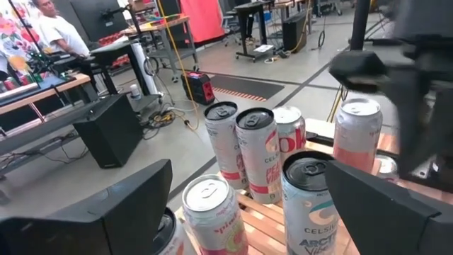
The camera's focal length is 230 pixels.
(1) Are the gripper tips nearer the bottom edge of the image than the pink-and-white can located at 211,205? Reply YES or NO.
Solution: NO
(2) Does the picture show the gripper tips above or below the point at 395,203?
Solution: above
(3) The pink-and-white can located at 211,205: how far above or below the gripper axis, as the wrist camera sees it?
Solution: 10 cm down
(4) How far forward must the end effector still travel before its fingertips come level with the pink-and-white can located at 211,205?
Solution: 10 cm
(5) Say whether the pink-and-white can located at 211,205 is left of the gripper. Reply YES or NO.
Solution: YES
